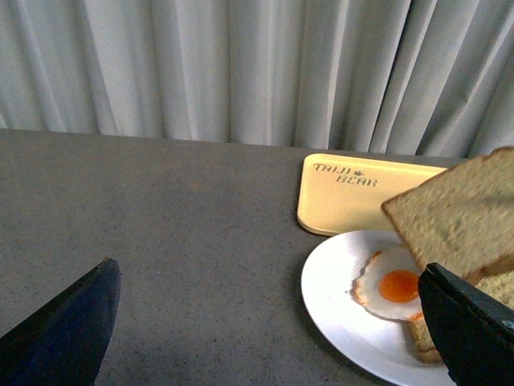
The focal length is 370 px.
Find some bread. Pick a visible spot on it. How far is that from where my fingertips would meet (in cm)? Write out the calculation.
Where the fingertips would meet: pixel (266, 272), depth ≈ 10.2 cm
Bread: pixel (464, 221), depth ≈ 33.3 cm
Forward = object depth - fingertip depth = 33.3 - 10.2 = 23.1 cm
Right of the fingertips ≈ 20.0 cm
Down from the fingertips ≈ 0.3 cm
Total distance = √(forward² + right² + down²) = √(23.1² + 20.0² + 0.3²) = 30.6 cm
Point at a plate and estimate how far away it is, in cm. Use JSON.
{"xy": [378, 343], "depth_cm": 35.5}
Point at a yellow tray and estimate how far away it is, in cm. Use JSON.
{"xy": [344, 191], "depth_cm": 58.8}
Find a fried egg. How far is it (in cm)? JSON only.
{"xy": [386, 289], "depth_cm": 38.9}
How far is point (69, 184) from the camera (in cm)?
60.8
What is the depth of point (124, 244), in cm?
48.0
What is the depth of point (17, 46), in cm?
68.4
